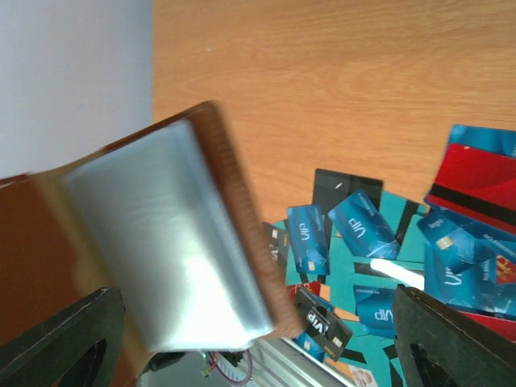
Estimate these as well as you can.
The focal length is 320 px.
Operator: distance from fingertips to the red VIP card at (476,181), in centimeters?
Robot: About 24.4 centimeters.
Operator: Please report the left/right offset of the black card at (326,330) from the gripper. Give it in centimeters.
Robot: Right: 8.5 centimeters.
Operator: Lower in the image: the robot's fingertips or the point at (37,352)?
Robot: The point at (37,352).
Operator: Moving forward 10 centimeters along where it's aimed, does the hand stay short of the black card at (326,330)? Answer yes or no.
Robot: Yes.
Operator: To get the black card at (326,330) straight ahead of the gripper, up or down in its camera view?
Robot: Down.
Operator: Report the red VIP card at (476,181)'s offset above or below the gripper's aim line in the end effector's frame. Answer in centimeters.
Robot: Down: 3.2 centimeters.
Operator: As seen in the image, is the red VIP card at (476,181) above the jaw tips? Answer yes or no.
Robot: Yes.
